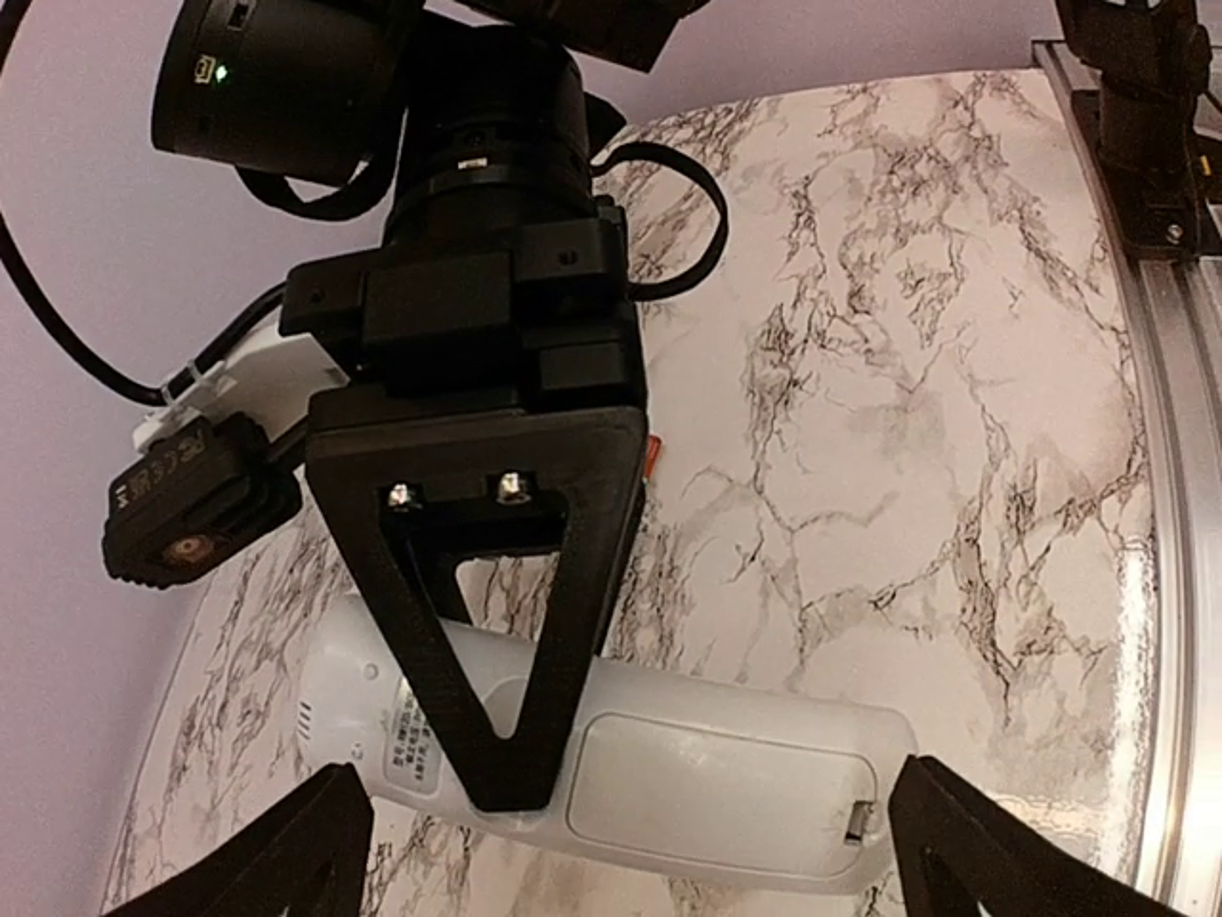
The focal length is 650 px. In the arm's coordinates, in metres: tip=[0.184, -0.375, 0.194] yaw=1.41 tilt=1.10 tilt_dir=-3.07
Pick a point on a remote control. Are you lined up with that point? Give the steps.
Remote control: at (650, 774)
Going straight down, the gripper lands at: (691, 820)
Gap right in the picture ~ -0.007 m
Gap up in the picture ~ 0.009 m
Picture right, in the arm's axes = (cos(yaw), sin(yaw)) = (cos(1.41), sin(1.41)) = (0.160, 0.987)
Picture up, in the arm's axes = (-sin(yaw), cos(yaw)) = (-0.987, 0.160)
Move = gap right * picture right + gap up * picture up = -0.007 * (0.160, 0.987) + 0.009 * (-0.987, 0.160) = (-0.010, -0.005) m
Target = tip + move = (0.184, -0.375) + (-0.010, -0.005) = (0.174, -0.380) m
Length of the move = sqrt((-0.010)**2 + (-0.005)**2) = 0.011 m
Lined up (within 0.02 m)? 0.011 < 0.02, so yes
